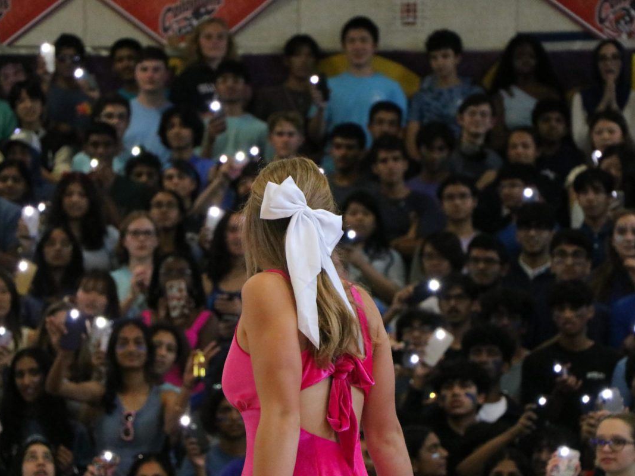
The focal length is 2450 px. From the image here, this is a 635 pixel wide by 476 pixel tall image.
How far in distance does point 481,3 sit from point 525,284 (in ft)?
18.3

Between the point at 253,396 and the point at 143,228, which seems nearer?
the point at 253,396

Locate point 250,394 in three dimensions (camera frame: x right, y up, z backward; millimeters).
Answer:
(-152, -353, -5523)

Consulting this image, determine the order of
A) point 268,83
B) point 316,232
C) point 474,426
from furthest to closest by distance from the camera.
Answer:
point 268,83
point 474,426
point 316,232

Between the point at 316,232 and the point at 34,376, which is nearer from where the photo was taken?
the point at 316,232

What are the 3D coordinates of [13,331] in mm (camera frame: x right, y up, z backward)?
(-1547, -478, -12485)

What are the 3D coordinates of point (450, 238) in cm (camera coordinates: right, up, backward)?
(70, 0, -1292)

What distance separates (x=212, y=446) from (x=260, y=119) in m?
5.48

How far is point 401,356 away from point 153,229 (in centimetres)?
218

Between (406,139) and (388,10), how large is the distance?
104 inches

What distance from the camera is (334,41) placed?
18.3 meters

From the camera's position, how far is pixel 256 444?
527cm

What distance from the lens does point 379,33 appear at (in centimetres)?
1830

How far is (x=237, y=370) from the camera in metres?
5.54

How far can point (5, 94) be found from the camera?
16866 millimetres

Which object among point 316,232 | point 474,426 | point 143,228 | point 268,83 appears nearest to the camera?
point 316,232

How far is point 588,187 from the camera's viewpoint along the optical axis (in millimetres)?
13608

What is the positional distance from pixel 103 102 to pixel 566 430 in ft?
19.4

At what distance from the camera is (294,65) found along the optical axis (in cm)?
1684

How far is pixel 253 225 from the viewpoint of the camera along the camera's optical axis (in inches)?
218

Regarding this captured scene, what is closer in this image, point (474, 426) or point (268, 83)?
point (474, 426)

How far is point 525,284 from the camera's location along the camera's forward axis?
42.5 ft

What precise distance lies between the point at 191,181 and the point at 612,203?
2.57m
